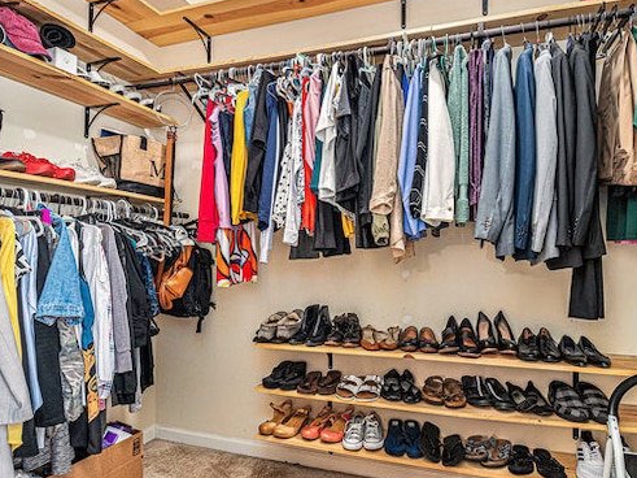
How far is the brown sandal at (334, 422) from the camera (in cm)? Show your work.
Opposite edges: (347, 406), (331, 444)
Actual span across the view ≈ 21.0 cm
Span in the image = sqrt((347 - 331)^2 + (444 - 406)^2) = 41 px
Focal length ≈ 400 px
Distance = focal length * actual span / span in the image = 400 * 21.0 / 41 = 204.9 cm
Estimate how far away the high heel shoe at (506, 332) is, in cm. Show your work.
Opposite edges: (500, 310), (509, 354)
Actual span across the view ≈ 22.1 cm
Span in the image = sqrt((509 - 500)^2 + (354 - 310)^2) = 45 px
Distance = focal length * actual span / span in the image = 400 * 22.1 / 45 = 196.4 cm
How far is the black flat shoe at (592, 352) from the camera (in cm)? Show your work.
Opposite edges: (578, 340), (608, 367)
Actual span across the view ≈ 18.3 cm
Span in the image = sqrt((608 - 578)^2 + (367 - 340)^2) = 40 px
Distance = focal length * actual span / span in the image = 400 * 18.3 / 40 = 183.0 cm
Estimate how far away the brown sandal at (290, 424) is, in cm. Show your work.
Opposite edges: (274, 437), (309, 406)
Actual span across the view ≈ 25.3 cm
Span in the image = sqrt((309 - 274)^2 + (437 - 406)^2) = 47 px
Distance = focal length * actual span / span in the image = 400 * 25.3 / 47 = 215.3 cm
